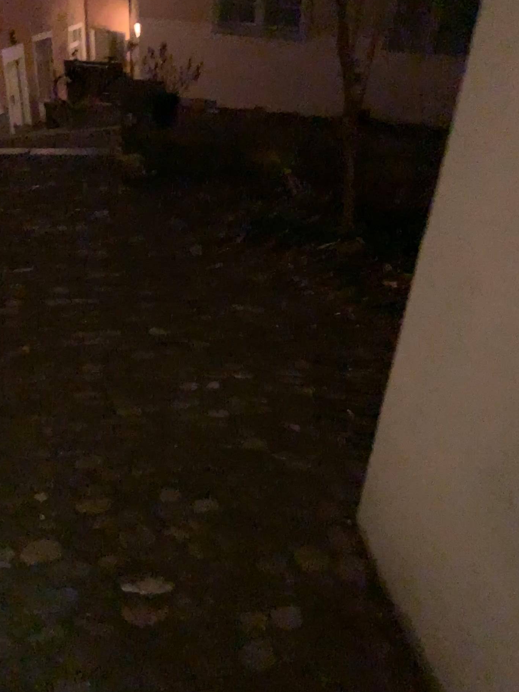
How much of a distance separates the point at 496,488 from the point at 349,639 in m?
0.62

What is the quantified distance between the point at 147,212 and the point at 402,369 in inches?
138

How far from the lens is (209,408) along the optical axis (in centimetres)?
224

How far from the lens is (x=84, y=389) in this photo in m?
2.28

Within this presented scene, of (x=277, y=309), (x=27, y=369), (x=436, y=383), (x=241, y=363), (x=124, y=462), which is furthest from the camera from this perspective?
(x=277, y=309)

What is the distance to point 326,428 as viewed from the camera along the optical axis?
2205 mm

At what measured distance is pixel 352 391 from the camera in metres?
2.46

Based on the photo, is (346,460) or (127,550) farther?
(346,460)

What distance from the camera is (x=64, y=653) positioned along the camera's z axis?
1.32 meters

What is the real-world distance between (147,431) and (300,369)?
2.57 feet

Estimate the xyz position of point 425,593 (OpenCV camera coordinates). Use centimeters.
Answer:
(36, 53, 131)

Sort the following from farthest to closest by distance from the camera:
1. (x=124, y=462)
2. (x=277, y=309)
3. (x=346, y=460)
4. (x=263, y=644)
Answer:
(x=277, y=309), (x=346, y=460), (x=124, y=462), (x=263, y=644)

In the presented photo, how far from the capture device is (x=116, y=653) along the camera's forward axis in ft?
4.38

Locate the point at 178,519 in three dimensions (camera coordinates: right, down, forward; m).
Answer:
(-0.23, 0.49, 1.72)

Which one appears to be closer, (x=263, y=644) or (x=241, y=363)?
(x=263, y=644)

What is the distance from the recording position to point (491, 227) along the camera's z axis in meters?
1.02

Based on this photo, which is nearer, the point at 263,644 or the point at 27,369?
the point at 263,644

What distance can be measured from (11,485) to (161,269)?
193 cm

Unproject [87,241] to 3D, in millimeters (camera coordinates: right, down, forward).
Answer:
(-1089, -664, 3828)

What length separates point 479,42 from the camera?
1052 millimetres

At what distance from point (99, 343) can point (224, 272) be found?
1.13 m

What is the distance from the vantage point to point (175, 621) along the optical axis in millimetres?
1418

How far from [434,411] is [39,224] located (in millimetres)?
3510
